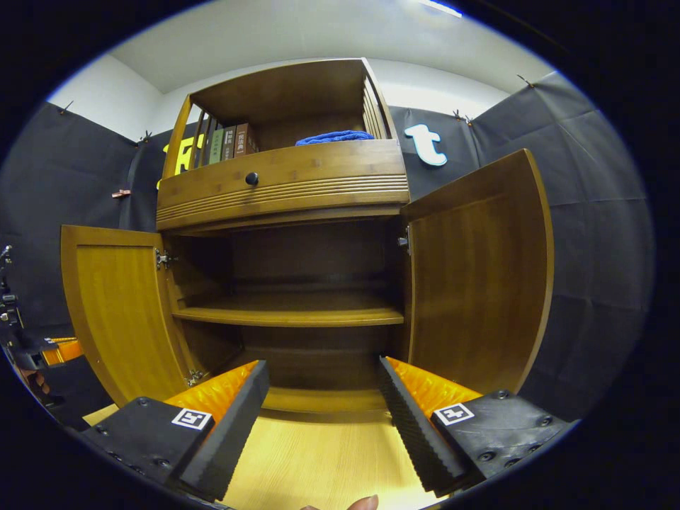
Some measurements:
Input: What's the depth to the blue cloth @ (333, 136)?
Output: 45.8 centimeters
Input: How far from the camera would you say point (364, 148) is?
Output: 37.7 centimeters
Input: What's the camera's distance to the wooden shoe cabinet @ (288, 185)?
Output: 37.7 centimeters
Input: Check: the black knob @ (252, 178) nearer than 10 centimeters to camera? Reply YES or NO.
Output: NO
